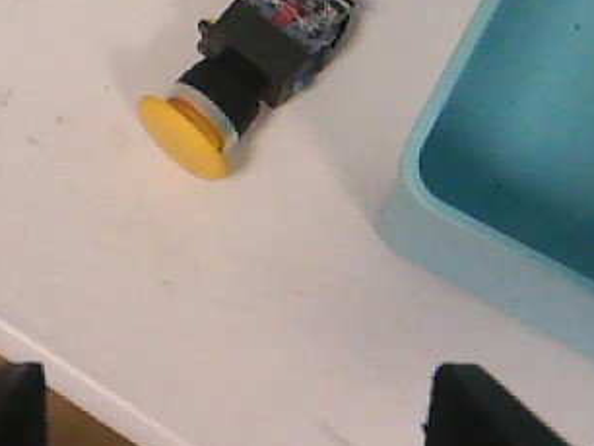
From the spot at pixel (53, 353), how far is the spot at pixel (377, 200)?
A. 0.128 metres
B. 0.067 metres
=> A.
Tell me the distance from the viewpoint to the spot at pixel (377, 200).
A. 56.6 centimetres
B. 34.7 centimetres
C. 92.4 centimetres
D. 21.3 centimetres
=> B.
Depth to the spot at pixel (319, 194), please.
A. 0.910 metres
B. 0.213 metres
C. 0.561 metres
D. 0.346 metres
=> D.
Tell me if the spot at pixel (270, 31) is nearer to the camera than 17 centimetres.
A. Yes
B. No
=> B.
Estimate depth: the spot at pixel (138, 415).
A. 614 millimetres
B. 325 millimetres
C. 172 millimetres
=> B.
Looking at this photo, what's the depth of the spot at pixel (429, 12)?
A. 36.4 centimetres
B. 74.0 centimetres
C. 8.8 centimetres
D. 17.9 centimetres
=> A.
